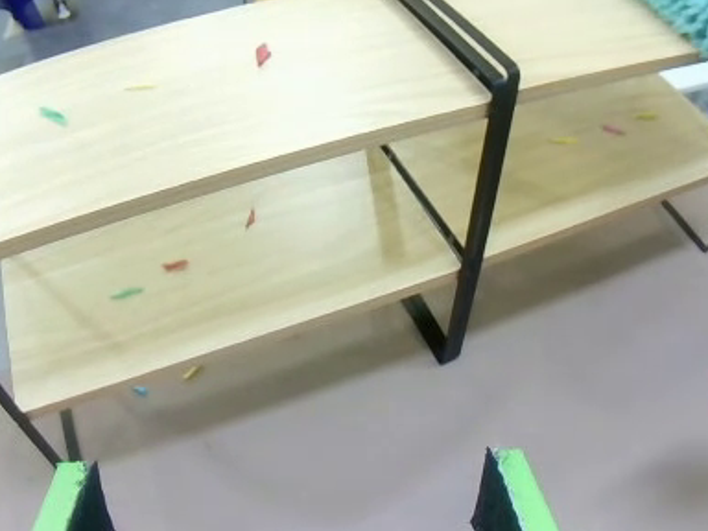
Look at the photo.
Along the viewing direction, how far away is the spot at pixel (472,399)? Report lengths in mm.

The depth is 684 mm.

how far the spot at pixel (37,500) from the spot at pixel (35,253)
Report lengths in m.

About 0.251 m apart.

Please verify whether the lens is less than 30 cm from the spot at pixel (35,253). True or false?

false

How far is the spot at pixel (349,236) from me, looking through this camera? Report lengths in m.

0.611 m from the camera.

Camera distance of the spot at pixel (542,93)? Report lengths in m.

0.467 m.

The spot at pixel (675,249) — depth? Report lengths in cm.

81.5 cm, roughly.

